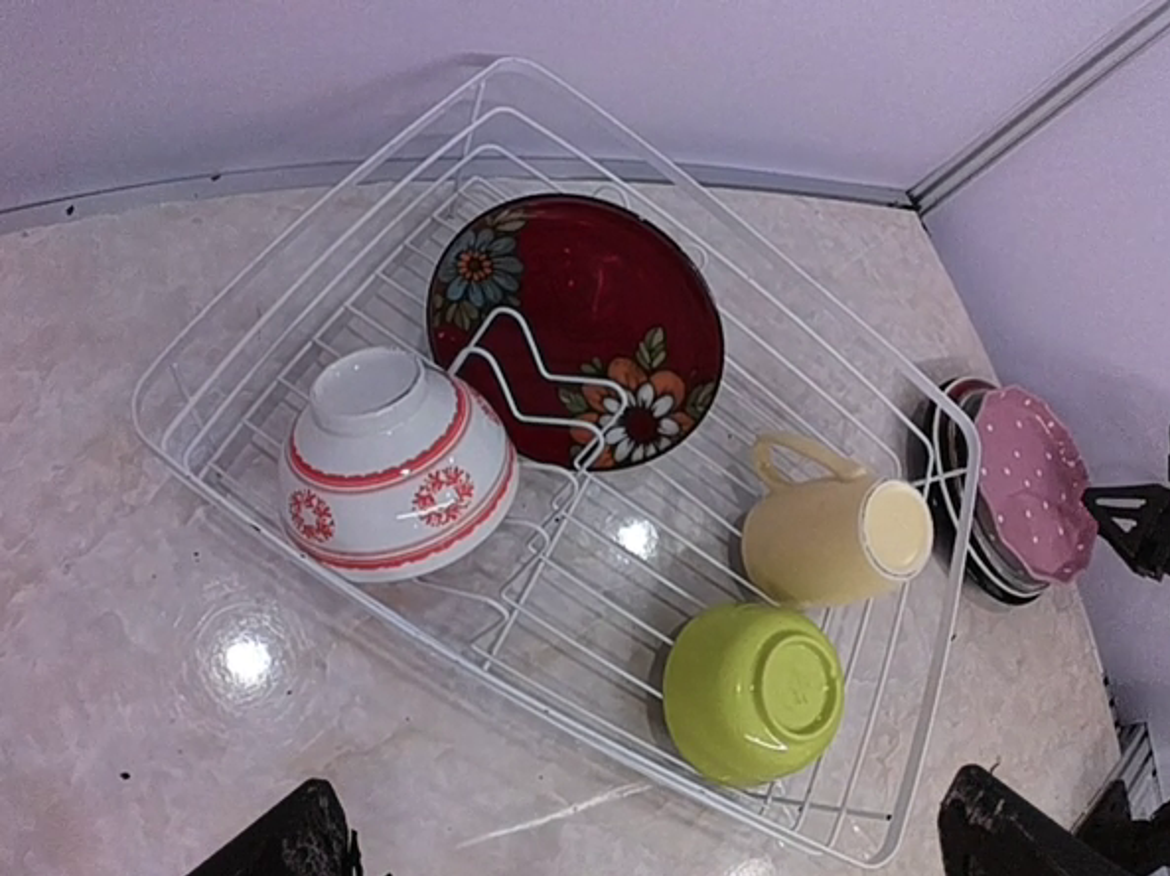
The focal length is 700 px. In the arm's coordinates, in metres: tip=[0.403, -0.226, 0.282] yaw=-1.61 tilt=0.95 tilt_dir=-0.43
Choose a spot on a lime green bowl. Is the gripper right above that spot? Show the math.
Lime green bowl: at (752, 685)
Where the gripper would land: (387, 767)
Error right in the image ≈ 0.171 m
Error up in the image ≈ 0.045 m
Image right, in the arm's axes = (cos(yaw), sin(yaw)) = (cos(-1.61), sin(-1.61)) = (-0.039, -0.999)
Image up, in the arm's axes = (-sin(yaw), cos(yaw)) = (0.999, -0.039)
Move = error right * image right + error up * image up = 0.171 * (-0.039, -0.999) + 0.045 * (0.999, -0.039) = (0.038, -0.173) m
New position = tip + move = (0.403, -0.226) + (0.038, -0.173) = (0.441, -0.399) m
Length of the move = sqrt(0.038^2 + (-0.173)^2) = 0.177 m
Lined up (within 0.02 m)? 0.177 >= 0.02, so no
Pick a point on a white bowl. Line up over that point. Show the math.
White bowl: at (401, 462)
Where the gripper would land: (387, 767)
Error right in the image ≈ -0.020 m, ignoring height (the point only appears right of the landing spot because of the viewpoint)
Error up in the image ≈ 0.115 m
Image right, in the arm's axes = (cos(yaw), sin(yaw)) = (cos(-1.61), sin(-1.61)) = (-0.039, -0.999)
Image up, in the arm's axes = (-sin(yaw), cos(yaw)) = (0.999, -0.039)
Move = error right * image right + error up * image up = -0.020 * (-0.039, -0.999) + 0.115 * (0.999, -0.039) = (0.116, 0.015) m
New position = tip + move = (0.403, -0.226) + (0.116, 0.015) = (0.519, -0.211) m
Length of the move = sqrt(0.116^2 + 0.015^2) = 0.117 m
Lined up already (within 0.02 m)? 0.117 >= 0.02, so no
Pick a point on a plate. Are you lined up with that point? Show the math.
Plate: at (616, 304)
Where the gripper would land: (387, 767)
Error right in the image ≈ 0.072 m
Error up in the image ≈ 0.216 m
Image right, in the arm's axes = (cos(yaw), sin(yaw)) = (cos(-1.61), sin(-1.61)) = (-0.039, -0.999)
Image up, in the arm's axes = (-sin(yaw), cos(yaw)) = (0.999, -0.039)
Move = error right * image right + error up * image up = 0.072 * (-0.039, -0.999) + 0.216 * (0.999, -0.039) = (0.213, -0.080) m
New position = tip + move = (0.403, -0.226) + (0.213, -0.080) = (0.616, -0.306) m
Length of the move = sqrt(0.213^2 + (-0.080)^2) = 0.228 m
Lined up (within 0.02 m)? 0.228 >= 0.02, so no
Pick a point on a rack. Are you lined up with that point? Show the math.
Rack: at (563, 612)
Where the gripper would land: (387, 767)
Error right in the image ≈ 0.095 m
Error up in the image ≈ 0.091 m
Image right, in the arm's axes = (cos(yaw), sin(yaw)) = (cos(-1.61), sin(-1.61)) = (-0.039, -0.999)
Image up, in the arm's axes = (-sin(yaw), cos(yaw)) = (0.999, -0.039)
Move = error right * image right + error up * image up = 0.095 * (-0.039, -0.999) + 0.091 * (0.999, -0.039) = (0.087, -0.098) m
New position = tip + move = (0.403, -0.226) + (0.087, -0.098) = (0.490, -0.324) m
Length of the move = sqrt(0.087^2 + (-0.098)^2) = 0.131 m
Lined up (within 0.02 m)? 0.131 >= 0.02, so no
